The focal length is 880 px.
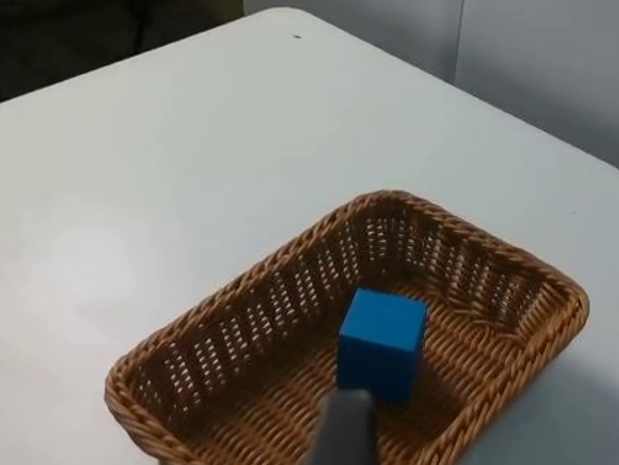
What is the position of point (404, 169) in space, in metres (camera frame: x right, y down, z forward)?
(0.091, -0.060, 0.852)

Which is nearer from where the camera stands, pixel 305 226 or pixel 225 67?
pixel 305 226

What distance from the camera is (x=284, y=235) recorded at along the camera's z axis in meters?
0.766

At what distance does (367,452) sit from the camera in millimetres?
100

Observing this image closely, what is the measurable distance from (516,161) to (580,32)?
15.0cm

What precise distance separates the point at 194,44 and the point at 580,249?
519 mm

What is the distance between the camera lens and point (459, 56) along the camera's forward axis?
1.032 meters

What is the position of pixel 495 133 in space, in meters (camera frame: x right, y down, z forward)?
(0.191, -0.102, 0.909)

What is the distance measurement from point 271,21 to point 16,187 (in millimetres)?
426

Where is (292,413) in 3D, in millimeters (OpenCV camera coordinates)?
(-12, 122, 600)

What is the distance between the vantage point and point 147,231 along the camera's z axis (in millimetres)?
766

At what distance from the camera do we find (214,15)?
2168 mm

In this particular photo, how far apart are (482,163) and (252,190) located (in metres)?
0.228

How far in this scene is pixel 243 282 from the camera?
62.0cm

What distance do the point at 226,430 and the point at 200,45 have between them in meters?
0.577

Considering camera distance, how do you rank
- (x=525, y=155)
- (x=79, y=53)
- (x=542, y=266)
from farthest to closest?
(x=79, y=53) → (x=525, y=155) → (x=542, y=266)

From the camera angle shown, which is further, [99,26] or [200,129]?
[99,26]

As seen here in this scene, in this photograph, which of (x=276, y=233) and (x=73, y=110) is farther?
(x=73, y=110)

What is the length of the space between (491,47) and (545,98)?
0.086 m

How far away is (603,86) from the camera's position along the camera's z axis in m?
0.898

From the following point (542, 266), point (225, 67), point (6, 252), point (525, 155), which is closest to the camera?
point (542, 266)

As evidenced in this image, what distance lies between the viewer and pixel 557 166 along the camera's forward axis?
863 mm

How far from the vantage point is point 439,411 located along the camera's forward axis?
1.982 feet
